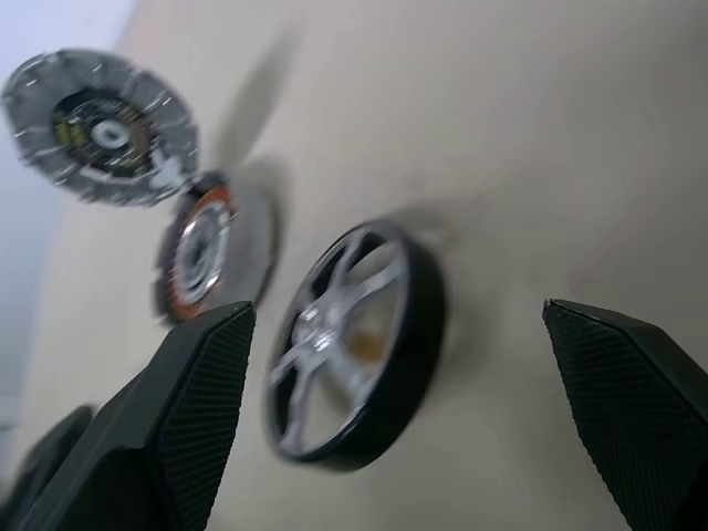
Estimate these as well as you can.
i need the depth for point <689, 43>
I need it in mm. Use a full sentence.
Looking through the camera, point <689, 43> is about 113 millimetres away.
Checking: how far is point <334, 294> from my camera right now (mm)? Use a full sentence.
The distance between the lens and point <334, 294> is 148 millimetres.
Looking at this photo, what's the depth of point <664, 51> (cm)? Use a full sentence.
The depth of point <664, 51> is 11.7 centimetres.
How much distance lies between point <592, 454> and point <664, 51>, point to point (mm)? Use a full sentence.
Measured point to point, point <592, 454> and point <664, 51> are 106 millimetres apart.
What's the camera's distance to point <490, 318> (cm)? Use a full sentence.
The camera sees point <490, 318> at a depth of 12.5 centimetres.
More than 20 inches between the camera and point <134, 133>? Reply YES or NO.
NO
